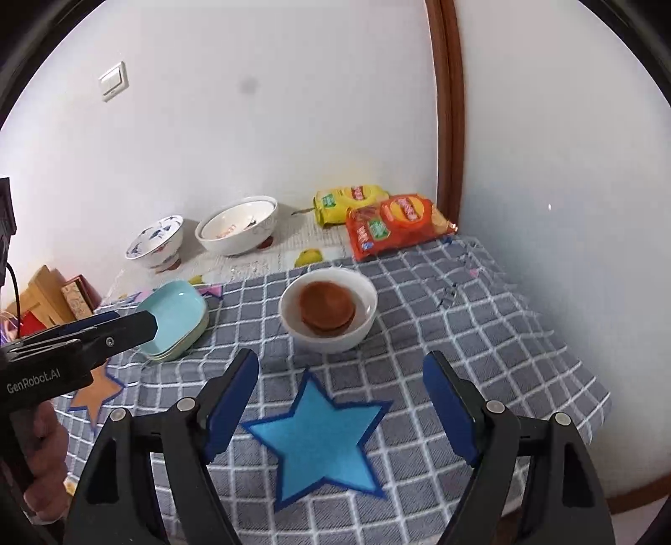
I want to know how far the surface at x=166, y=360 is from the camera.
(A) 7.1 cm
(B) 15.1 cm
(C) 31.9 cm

C

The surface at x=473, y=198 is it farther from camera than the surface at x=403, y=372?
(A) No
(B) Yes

B

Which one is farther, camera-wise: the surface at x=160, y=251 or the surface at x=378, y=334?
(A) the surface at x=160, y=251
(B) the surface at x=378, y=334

A

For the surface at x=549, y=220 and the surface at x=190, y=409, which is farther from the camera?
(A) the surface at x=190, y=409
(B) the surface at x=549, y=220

B

